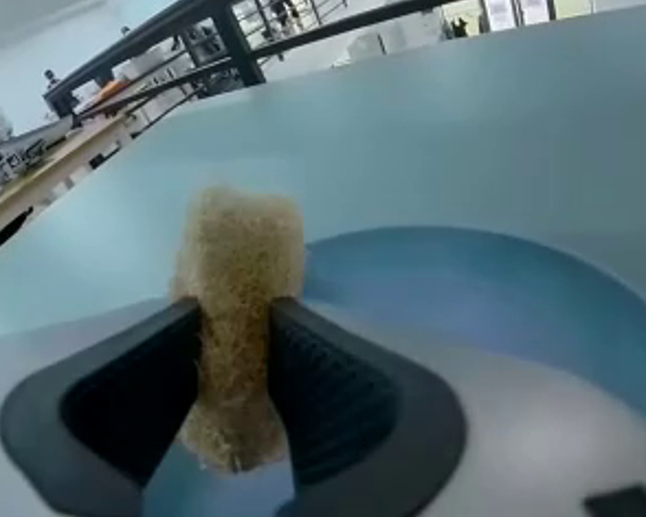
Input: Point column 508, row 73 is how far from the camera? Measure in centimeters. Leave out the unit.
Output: 31.7
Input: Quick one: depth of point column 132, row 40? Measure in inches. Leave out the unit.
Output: 32.7
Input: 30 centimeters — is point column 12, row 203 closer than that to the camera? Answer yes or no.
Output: No.
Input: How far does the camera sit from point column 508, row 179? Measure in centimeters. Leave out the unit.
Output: 22.9
